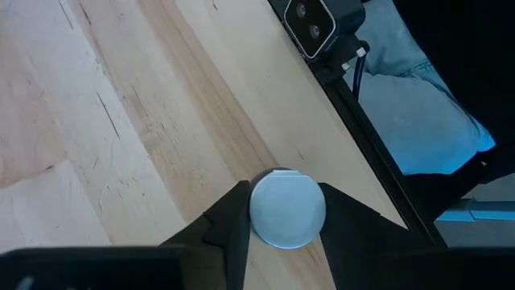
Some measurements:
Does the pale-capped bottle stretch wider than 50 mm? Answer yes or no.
No
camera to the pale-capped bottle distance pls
89 mm
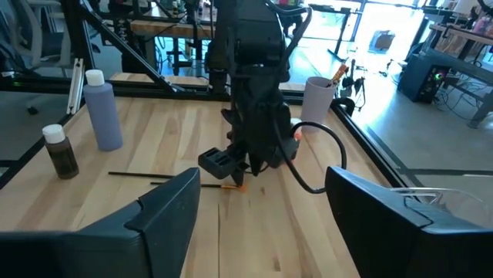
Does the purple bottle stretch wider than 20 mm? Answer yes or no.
Yes
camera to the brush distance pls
471 mm
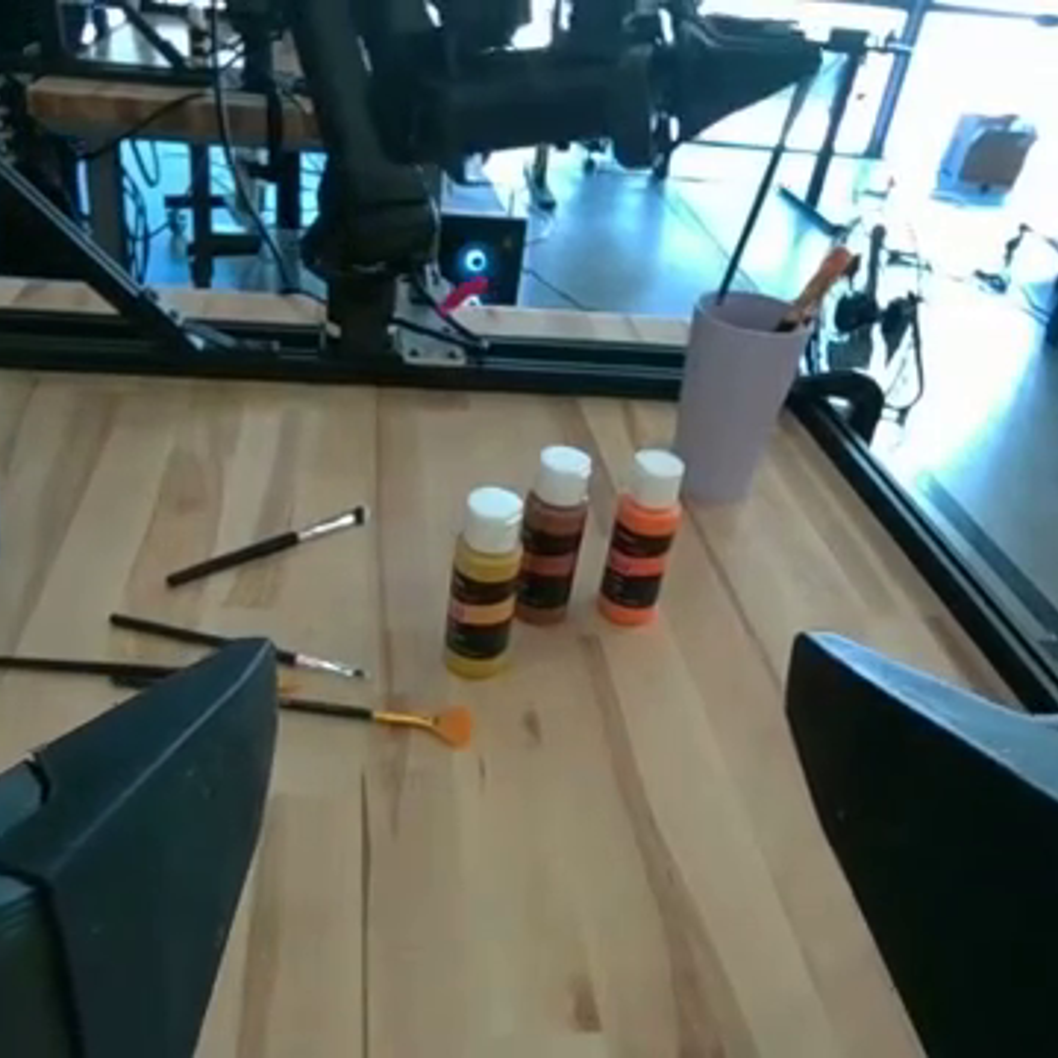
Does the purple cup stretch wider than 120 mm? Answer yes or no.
No
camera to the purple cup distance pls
620 mm
